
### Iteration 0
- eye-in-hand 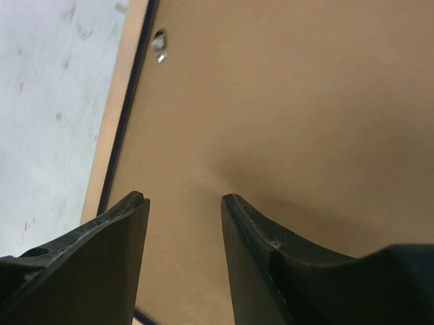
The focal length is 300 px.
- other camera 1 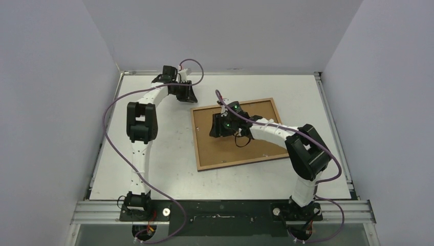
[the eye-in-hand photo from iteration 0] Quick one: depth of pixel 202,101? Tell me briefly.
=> About 19.9 centimetres.
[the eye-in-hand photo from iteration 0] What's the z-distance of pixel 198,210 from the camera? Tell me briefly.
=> Its depth is about 21.0 centimetres.

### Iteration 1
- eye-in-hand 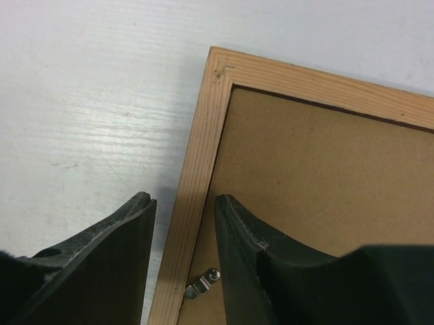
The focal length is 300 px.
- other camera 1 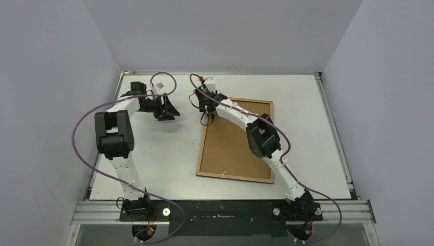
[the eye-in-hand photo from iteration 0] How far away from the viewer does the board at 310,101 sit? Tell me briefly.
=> It's roughly 17.4 centimetres from the lens.
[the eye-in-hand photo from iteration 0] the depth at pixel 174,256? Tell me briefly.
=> 22.0 centimetres or so.
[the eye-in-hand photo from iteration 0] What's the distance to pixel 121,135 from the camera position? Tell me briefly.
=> The camera is 22.6 centimetres from pixel 121,135.
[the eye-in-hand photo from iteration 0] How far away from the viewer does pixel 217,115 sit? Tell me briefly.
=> 19.6 centimetres or so.
